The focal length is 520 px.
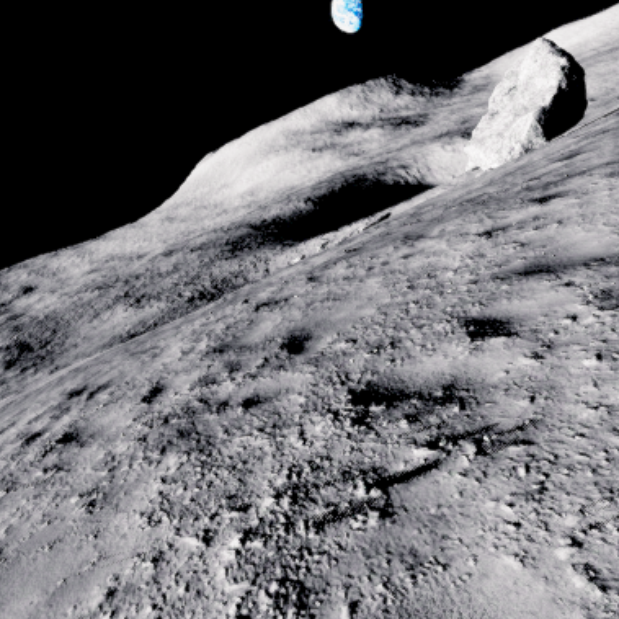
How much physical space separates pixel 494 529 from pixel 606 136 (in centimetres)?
1136

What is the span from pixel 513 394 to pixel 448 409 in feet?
1.19

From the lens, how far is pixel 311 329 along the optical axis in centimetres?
619

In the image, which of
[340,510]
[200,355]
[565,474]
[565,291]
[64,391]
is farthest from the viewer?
[64,391]

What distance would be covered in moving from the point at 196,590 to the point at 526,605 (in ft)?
4.75

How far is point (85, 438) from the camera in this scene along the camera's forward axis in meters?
5.73

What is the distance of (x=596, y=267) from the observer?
14.0ft

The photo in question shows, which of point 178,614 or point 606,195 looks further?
point 606,195

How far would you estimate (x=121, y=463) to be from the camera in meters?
4.54

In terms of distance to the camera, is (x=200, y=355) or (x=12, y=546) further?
(x=200, y=355)

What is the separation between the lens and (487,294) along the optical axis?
472cm

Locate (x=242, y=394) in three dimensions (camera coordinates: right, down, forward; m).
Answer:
(-0.64, 0.77, 4.94)

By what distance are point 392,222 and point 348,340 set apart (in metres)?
17.0

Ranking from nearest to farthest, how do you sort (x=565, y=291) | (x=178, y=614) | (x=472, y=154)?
1. (x=178, y=614)
2. (x=565, y=291)
3. (x=472, y=154)

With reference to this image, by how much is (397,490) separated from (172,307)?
6933 cm

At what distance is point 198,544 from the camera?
285cm

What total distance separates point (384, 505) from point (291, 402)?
5.84ft

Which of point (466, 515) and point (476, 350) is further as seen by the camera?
point (476, 350)

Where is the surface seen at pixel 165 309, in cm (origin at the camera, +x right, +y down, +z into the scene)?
(-1956, -17, 6986)

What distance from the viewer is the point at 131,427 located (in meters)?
5.44

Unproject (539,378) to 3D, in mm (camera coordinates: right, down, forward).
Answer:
(1264, 365, 3018)

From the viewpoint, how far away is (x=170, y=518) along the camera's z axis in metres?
3.24

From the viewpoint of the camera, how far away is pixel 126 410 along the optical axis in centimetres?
616
